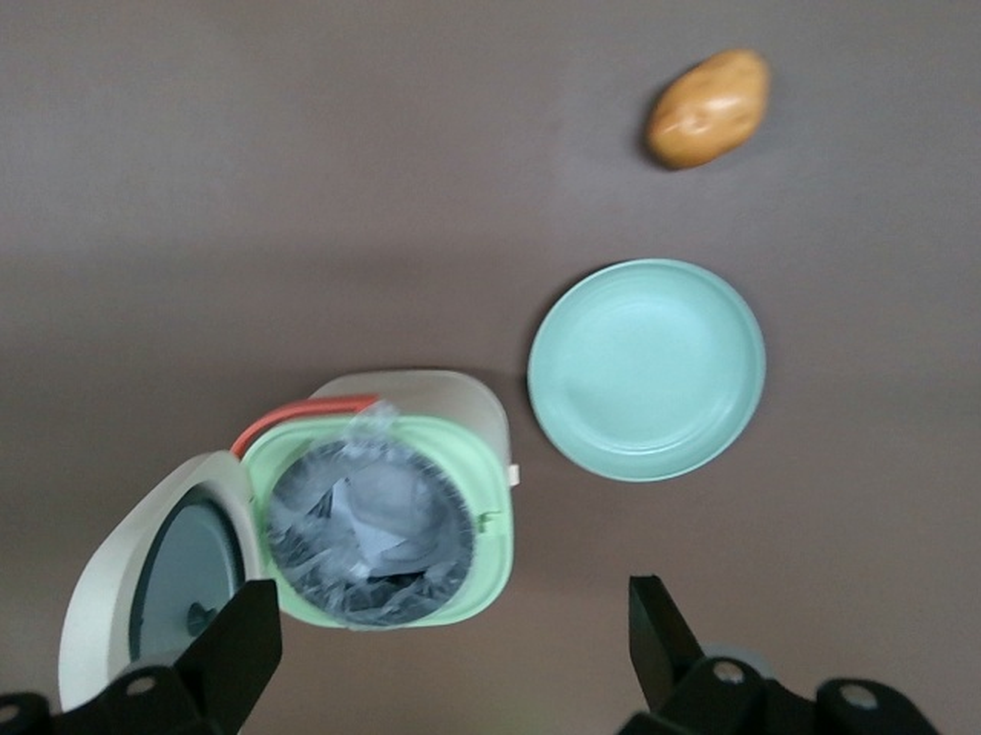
Q: depth from camera for the open cooker
I need it in centimetres. Answer in a sentence.
A: Its depth is about 38.2 centimetres.
Q: Quick one: is the potato under 4 centimetres wide?
A: Nope.
Q: How far does the camera sit from the potato (centimetres)? Tell me briefly.
A: Maybe 42.7 centimetres.
